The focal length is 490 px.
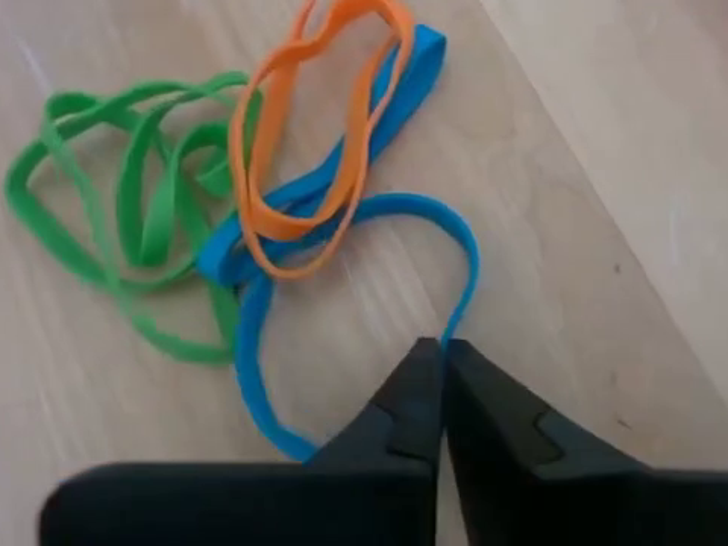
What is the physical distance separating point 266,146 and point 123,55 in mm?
48

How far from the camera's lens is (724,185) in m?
0.10

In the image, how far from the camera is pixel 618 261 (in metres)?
0.10

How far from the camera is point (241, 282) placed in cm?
11.3

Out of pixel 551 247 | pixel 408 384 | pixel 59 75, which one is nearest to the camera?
pixel 408 384

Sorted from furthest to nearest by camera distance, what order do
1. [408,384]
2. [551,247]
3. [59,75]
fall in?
[59,75] → [551,247] → [408,384]

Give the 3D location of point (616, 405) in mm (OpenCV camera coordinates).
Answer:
(52, 28, 98)

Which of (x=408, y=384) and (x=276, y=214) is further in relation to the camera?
(x=276, y=214)

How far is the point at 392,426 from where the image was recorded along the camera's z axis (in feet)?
0.22

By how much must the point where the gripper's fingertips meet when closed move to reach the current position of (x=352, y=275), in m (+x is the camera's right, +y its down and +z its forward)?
(-0.021, -0.018, 0.002)

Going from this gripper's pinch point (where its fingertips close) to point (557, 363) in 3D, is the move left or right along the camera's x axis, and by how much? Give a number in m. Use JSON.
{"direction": "right", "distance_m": 0.022}

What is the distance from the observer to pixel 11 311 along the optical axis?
11.8cm

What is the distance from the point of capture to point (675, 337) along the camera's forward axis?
0.324 ft

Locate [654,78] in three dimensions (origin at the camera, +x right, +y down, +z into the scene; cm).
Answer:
(6.9, -4.6, 11.1)

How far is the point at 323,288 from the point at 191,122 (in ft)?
0.18

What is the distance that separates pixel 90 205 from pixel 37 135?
2.4 cm

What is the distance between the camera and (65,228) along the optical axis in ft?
0.40

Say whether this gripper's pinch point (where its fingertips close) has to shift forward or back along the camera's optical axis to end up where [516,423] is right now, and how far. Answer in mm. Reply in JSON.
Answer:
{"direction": "back", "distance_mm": 41}

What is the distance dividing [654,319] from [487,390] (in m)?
0.05

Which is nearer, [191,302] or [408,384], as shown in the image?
[408,384]

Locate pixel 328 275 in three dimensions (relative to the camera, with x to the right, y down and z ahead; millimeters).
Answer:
(-8, 1, 111)

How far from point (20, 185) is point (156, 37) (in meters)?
0.05

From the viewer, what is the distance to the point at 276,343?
10.9 centimetres

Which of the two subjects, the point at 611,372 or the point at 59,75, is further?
the point at 59,75

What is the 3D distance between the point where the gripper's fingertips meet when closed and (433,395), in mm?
32

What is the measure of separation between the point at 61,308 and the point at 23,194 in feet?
0.10

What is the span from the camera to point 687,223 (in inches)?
4.07
